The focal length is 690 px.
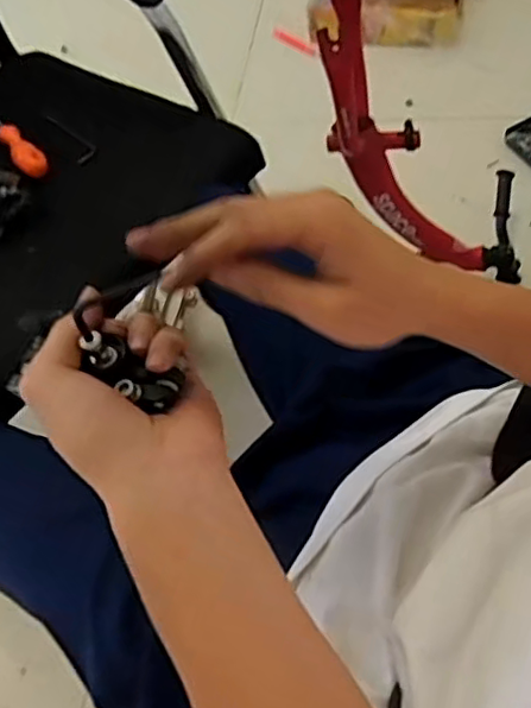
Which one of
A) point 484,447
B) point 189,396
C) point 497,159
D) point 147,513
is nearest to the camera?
point 147,513

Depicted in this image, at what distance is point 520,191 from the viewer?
4.087ft

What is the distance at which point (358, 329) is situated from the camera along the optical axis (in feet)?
1.134

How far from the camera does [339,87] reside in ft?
2.582

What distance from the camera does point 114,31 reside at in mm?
1840

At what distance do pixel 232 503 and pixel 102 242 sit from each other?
1.816 ft

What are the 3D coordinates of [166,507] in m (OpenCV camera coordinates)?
(-0.041, 0.068, 0.326)

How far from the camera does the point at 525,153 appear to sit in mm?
1314

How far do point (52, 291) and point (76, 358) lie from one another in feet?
1.564

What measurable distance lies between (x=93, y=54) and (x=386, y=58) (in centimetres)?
81.8

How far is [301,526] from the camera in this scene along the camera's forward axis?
1.558 feet

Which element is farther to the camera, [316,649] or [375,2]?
[375,2]

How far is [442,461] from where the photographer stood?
1.404 ft

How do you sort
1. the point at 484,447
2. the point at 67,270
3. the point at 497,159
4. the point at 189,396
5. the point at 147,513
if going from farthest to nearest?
the point at 497,159
the point at 67,270
the point at 484,447
the point at 189,396
the point at 147,513

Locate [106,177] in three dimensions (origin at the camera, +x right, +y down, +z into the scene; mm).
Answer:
(-183, -214, 876)

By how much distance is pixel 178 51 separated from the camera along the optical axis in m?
0.849

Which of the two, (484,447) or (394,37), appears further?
(394,37)

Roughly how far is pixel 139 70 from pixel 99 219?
48.38 inches

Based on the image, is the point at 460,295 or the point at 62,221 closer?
the point at 460,295

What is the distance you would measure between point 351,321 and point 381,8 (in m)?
1.492

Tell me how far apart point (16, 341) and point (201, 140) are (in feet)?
1.052

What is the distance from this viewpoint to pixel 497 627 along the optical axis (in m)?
0.323

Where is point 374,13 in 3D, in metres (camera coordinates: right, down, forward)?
(0.261, -0.807, 1.590)
